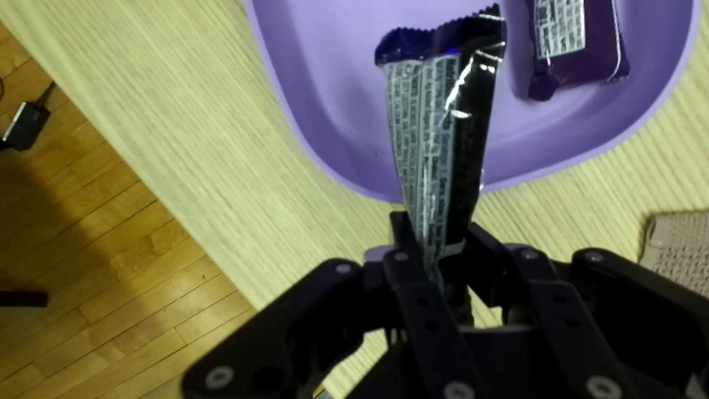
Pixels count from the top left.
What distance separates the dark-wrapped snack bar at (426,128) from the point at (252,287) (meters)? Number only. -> 0.149
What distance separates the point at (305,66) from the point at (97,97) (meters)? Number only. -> 0.110
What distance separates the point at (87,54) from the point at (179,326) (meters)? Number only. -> 1.009
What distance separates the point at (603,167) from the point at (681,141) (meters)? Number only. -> 0.041
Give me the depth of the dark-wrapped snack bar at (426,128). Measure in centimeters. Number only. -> 13.5
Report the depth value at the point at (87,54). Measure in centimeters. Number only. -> 20.5
